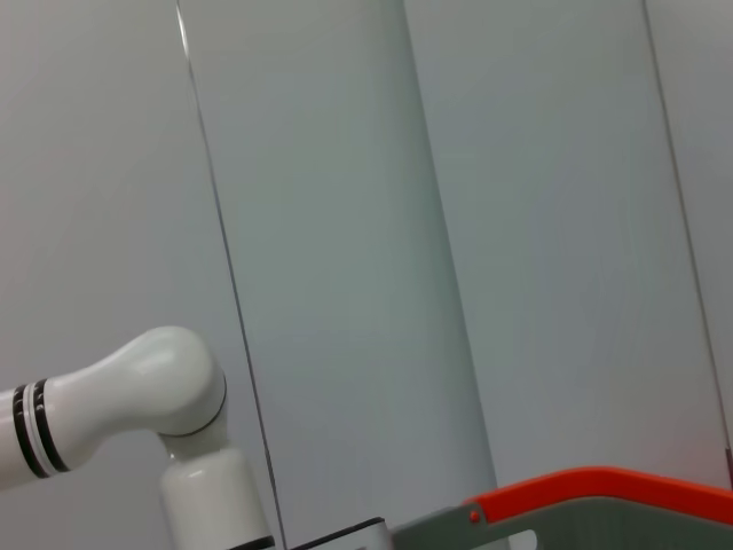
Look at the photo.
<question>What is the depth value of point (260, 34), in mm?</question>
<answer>about 816 millimetres</answer>
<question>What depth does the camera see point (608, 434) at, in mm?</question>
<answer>about 682 millimetres</answer>
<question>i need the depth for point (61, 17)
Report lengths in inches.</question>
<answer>about 29.7 inches</answer>
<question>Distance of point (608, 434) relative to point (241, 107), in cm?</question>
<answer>about 53.7 centimetres</answer>
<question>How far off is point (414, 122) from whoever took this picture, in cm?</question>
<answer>about 86.9 centimetres</answer>
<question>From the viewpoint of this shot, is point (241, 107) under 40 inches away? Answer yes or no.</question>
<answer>yes</answer>
